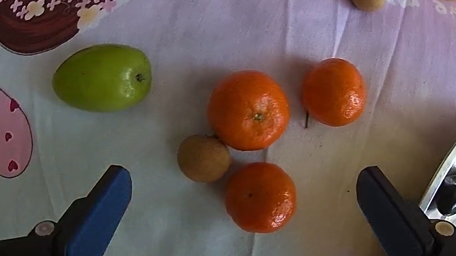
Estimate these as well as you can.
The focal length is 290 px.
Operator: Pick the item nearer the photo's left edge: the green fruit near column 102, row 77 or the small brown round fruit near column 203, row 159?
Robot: The green fruit.
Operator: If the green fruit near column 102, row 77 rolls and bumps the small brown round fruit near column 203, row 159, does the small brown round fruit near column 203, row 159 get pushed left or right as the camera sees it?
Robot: Right.
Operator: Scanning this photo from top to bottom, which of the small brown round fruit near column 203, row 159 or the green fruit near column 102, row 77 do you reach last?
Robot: The small brown round fruit.
